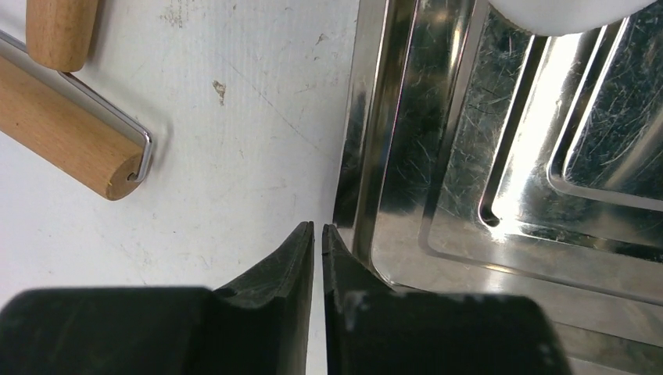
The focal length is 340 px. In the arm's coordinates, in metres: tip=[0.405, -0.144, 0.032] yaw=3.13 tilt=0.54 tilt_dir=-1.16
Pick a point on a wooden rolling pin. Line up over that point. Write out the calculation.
Wooden rolling pin: at (59, 19)
Going straight down, the gripper lands at: (330, 208)
Gap right in the picture ≈ -0.113 m
Gap up in the picture ≈ 0.086 m
Picture right, in the arm's axes = (cos(yaw), sin(yaw)) = (cos(3.13), sin(3.13)) = (-1.000, 0.012)
Picture up, in the arm's axes = (-sin(yaw), cos(yaw)) = (-0.012, -1.000)
Move = gap right × picture right + gap up × picture up = -0.113 × (-1.000, 0.012) + 0.086 × (-0.012, -1.000) = (0.112, -0.087) m
Target = tip + move = (0.405, -0.144) + (0.112, -0.087) = (0.517, -0.231) m
Length of the move = √(0.112² + (-0.087)²) = 0.142 m
Already lined up (within 0.02 m)? 0.142 ≥ 0.02, so no
